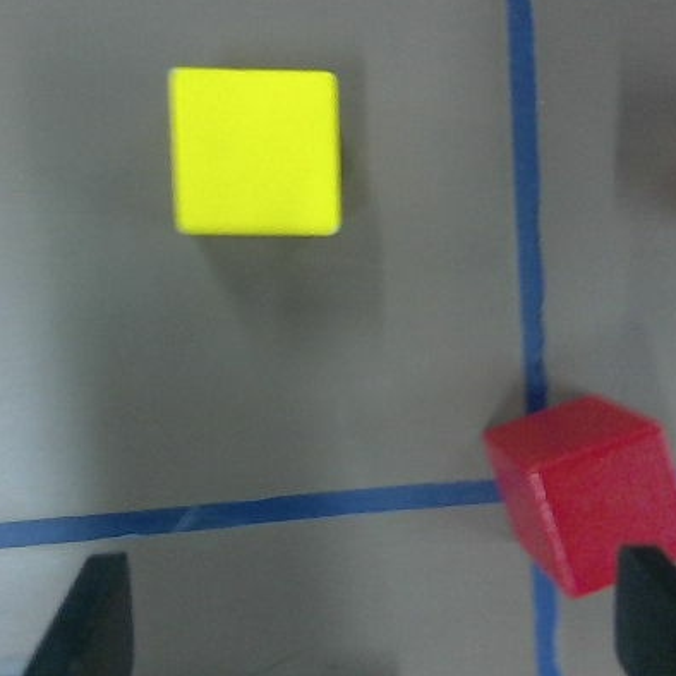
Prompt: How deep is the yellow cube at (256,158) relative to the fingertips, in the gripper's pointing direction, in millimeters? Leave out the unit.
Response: 95

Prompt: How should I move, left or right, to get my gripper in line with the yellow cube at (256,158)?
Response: left

